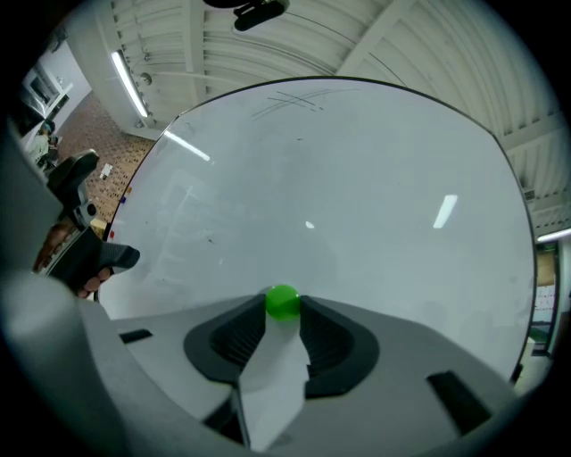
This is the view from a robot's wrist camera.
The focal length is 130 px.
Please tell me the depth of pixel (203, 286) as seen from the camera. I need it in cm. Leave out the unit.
12.0
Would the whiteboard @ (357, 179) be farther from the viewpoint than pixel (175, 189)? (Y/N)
N
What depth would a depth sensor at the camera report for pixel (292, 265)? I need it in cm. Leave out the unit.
10.7
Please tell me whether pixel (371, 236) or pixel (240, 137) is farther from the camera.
pixel (240, 137)
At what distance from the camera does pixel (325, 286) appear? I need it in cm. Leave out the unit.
9.5
